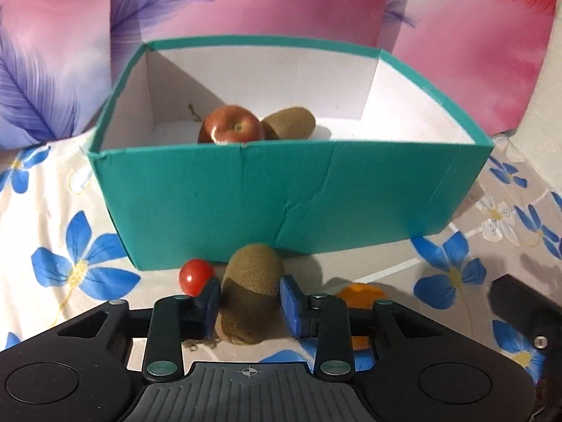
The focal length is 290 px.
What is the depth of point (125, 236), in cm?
17.4
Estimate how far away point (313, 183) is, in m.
0.163
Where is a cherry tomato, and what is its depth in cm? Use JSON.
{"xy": [196, 272], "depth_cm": 17.8}
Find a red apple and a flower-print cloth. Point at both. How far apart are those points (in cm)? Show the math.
Red apple: at (228, 124), depth: about 25.1 cm
Flower-print cloth: at (28, 247), depth: about 20.9 cm
Difference across the image: about 21.1 cm
Depth difference = 25.1 - 20.9 = 4.2 cm
Distance = sqrt(difference across the image^2 + depth difference^2) = sqrt(21.1^2 + 4.2^2) = 21.5 cm
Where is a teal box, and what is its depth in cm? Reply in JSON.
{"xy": [392, 156], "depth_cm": 15.6}
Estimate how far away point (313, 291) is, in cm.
20.6
